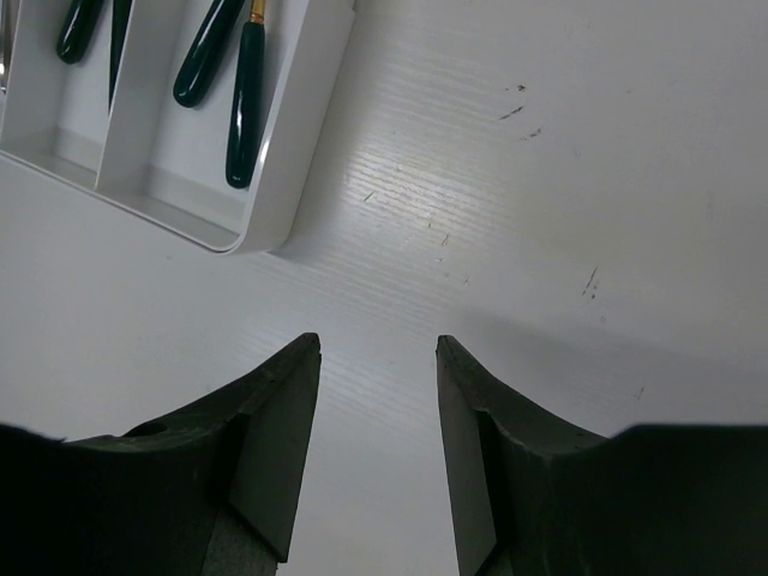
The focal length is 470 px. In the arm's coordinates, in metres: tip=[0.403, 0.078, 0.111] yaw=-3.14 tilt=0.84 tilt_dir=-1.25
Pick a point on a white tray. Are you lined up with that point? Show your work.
White tray: pixel (148, 156)
Going straight down, the gripper lands at: (447, 307)
Gap right in the image ≈ -0.185 m
Gap up in the image ≈ 0.084 m
Image right, in the arm's axes = (cos(yaw), sin(yaw)) = (cos(-3.14), sin(-3.14)) = (-1.000, -0.002)
Image up, in the arm's axes = (-sin(yaw), cos(yaw)) = (0.002, -1.000)
Move = gap right × image right + gap up × image up = -0.185 × (-1.000, -0.002) + 0.084 × (0.002, -1.000) = (0.185, -0.084) m
Goal = tip + move = (0.403, 0.078) + (0.185, -0.084) = (0.588, -0.006) m
Length of the move = √(0.185² + (-0.084)²) = 0.203 m
Lined up (within 0.02 m)? 0.203 ≥ 0.02, so no
